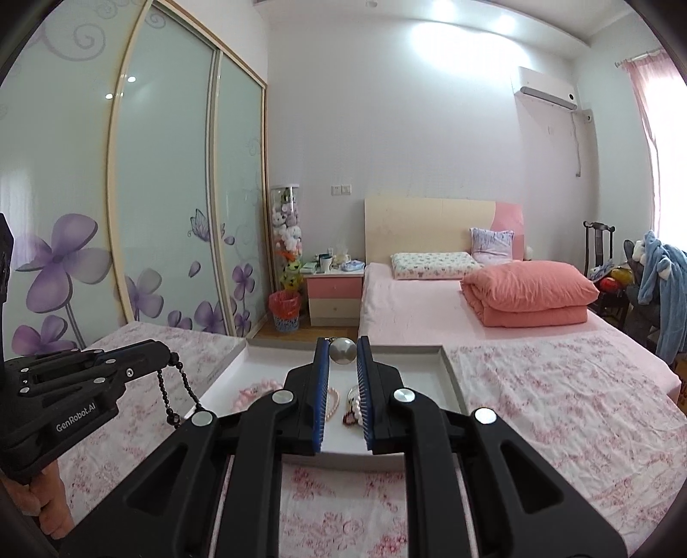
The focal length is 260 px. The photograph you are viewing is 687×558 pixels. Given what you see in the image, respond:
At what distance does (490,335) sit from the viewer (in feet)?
3.388

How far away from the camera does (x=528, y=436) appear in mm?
210

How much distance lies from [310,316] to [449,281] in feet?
3.964

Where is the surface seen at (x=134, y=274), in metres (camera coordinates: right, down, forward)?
(-0.914, -0.019, 0.898)

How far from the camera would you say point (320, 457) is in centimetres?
20.6

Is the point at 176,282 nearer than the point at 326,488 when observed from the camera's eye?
No

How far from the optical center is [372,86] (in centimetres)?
194.6

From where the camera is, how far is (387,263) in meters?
2.256

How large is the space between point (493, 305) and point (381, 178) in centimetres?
153.1

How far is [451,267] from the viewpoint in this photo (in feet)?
5.824

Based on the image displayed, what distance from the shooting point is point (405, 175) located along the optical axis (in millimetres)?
2135

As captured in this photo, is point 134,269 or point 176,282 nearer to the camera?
point 134,269

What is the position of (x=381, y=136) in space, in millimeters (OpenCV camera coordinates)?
(341, -1246, 2069)

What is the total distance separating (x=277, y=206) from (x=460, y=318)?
1683mm

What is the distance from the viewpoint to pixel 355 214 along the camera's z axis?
227.6 cm

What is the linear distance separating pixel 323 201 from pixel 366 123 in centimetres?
81.7

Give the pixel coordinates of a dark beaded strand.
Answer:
(178, 389)

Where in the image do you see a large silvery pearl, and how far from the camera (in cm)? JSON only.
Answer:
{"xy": [342, 351], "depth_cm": 11.9}

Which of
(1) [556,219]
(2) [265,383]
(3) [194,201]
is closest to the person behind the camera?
(2) [265,383]
